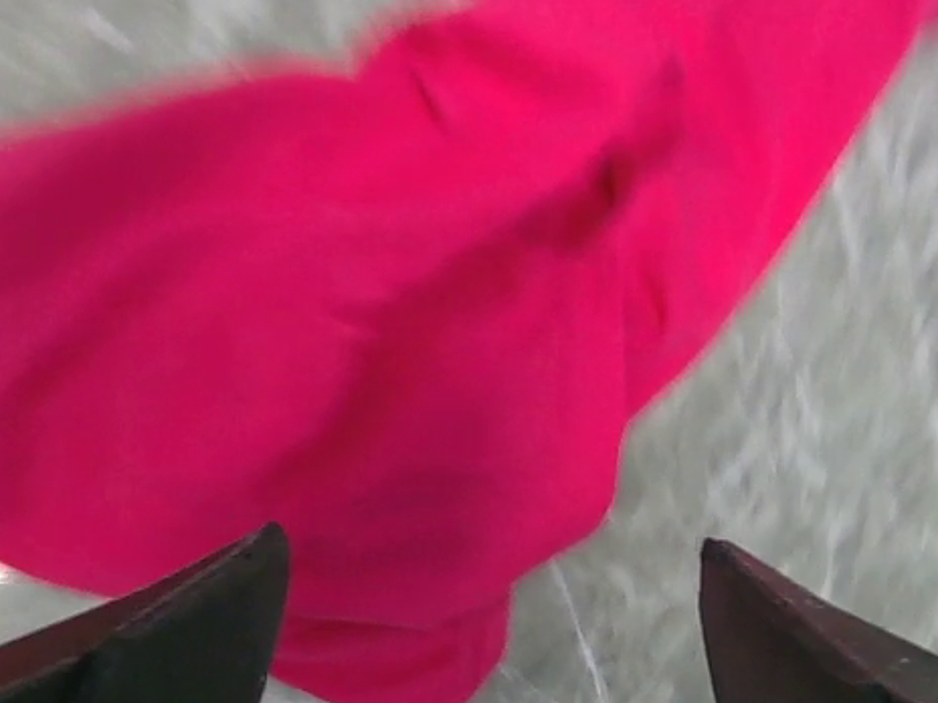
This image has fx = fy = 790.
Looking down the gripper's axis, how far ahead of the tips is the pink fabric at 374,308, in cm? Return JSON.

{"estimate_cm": 11.8}

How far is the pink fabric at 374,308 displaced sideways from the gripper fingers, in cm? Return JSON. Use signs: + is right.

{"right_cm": -4.3}

